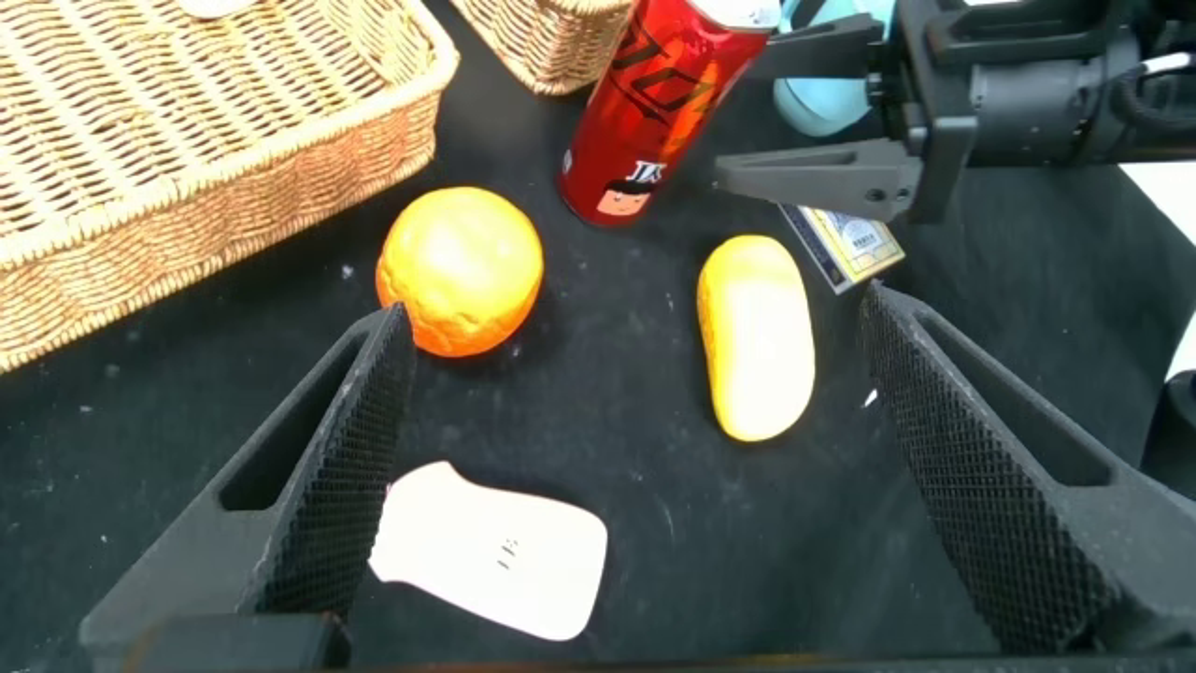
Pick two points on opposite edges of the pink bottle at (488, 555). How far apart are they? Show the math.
Real size ~ 4.9 cm
Opposite edges: (469, 612), (510, 491)
Size in the image = sqrt((510 - 469)**2 + (612 - 491)**2) = 128 px
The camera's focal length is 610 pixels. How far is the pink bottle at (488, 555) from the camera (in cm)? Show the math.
Depth = focal length * real size / size in the image = 610 * 4.9 / 128 = 23.4 cm
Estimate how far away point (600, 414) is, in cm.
31.4
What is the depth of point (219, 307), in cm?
26.8
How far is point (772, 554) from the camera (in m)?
0.318
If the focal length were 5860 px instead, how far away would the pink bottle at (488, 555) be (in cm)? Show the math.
Depth = focal length * real size / size in the image = 5860 * 4.9 / 128 = 224.3 cm
